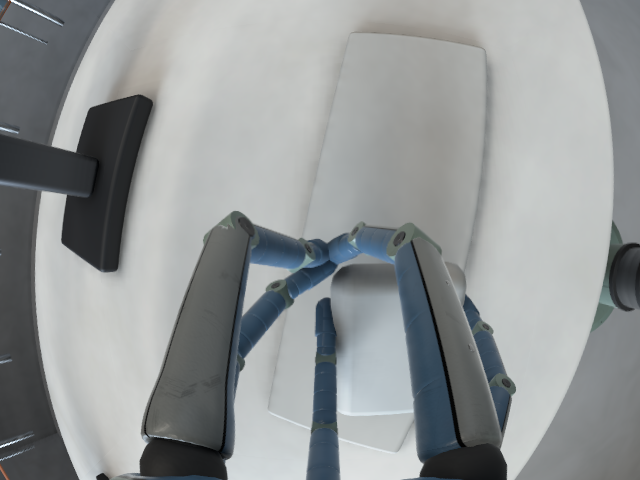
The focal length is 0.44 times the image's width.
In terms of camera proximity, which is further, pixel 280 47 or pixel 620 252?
pixel 620 252

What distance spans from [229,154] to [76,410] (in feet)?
2.911

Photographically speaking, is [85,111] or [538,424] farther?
[85,111]

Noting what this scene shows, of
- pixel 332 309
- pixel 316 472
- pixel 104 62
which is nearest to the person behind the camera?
pixel 316 472

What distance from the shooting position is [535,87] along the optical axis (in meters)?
0.217

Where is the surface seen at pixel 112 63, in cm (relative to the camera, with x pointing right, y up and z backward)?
(-50.6, 43.0, -45.3)

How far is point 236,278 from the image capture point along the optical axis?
6.7 centimetres

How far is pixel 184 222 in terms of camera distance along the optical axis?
1.126ft

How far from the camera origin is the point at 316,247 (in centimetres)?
14.6

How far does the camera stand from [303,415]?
265 millimetres

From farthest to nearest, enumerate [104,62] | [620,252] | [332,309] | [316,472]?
1. [104,62]
2. [620,252]
3. [332,309]
4. [316,472]

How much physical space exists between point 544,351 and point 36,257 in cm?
118.8

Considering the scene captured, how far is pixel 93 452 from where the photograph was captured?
489 millimetres

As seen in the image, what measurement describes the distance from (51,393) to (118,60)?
3.691 feet

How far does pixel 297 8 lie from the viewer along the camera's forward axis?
1.003 ft

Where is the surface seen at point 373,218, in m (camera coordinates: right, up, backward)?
(0.048, 0.019, -0.250)

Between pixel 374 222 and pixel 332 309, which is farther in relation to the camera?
pixel 374 222

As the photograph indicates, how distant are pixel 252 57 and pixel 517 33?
35.5 centimetres

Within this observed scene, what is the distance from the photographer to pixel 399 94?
0.801 feet

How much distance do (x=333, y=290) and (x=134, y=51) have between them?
26.10 inches

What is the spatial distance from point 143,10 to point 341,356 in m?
0.850

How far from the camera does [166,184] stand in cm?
35.7

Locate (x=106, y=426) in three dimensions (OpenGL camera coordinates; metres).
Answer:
(-0.525, -0.459, -0.436)
